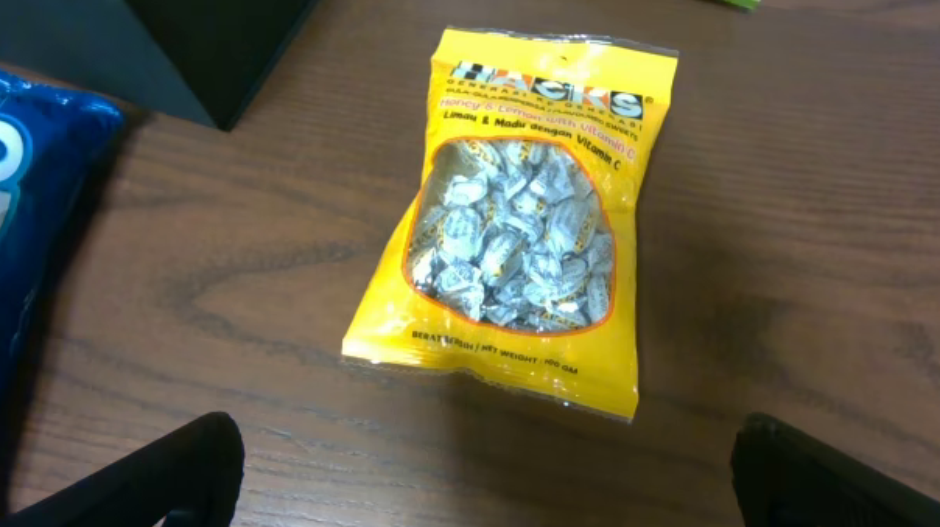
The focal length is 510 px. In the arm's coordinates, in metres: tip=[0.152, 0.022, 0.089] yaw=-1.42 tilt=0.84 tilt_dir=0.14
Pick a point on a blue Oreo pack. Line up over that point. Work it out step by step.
Blue Oreo pack: at (56, 125)
Where the gripper would land: (480, 470)
Offset right in the image: about -0.176 m
Offset up in the image: about 0.128 m
Image right, in the arm's axes = (cos(yaw), sin(yaw)) = (cos(-1.42), sin(-1.42)) = (0.150, -0.989)
Image up, in the arm's axes = (-sin(yaw), cos(yaw)) = (0.989, 0.150)
Move = offset right * image right + offset up * image up = -0.176 * (0.150, -0.989) + 0.128 * (0.989, 0.150) = (0.100, 0.193) m
Target = tip + move = (0.152, 0.022) + (0.100, 0.193) = (0.252, 0.215) m
Length of the move = sqrt(0.100^2 + 0.193^2) = 0.217 m
Lined up to begin with (within 0.02 m)? 0.217 >= 0.02, so no
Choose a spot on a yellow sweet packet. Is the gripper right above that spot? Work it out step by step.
Yellow sweet packet: at (498, 300)
Where the gripper would land: (480, 470)
Offset right in the image: about 0.006 m
Offset up in the image: about 0.058 m
Image right, in the arm's axes = (cos(yaw), sin(yaw)) = (cos(-1.42), sin(-1.42)) = (0.150, -0.989)
Image up, in the arm's axes = (-sin(yaw), cos(yaw)) = (0.989, 0.150)
Move = offset right * image right + offset up * image up = 0.006 * (0.150, -0.989) + 0.058 * (0.989, 0.150) = (0.058, 0.003) m
Target = tip + move = (0.152, 0.022) + (0.058, 0.003) = (0.210, 0.025) m
Length of the move = sqrt(0.058^2 + 0.003^2) = 0.058 m
Lined up (within 0.02 m)? 0.058 >= 0.02, so no
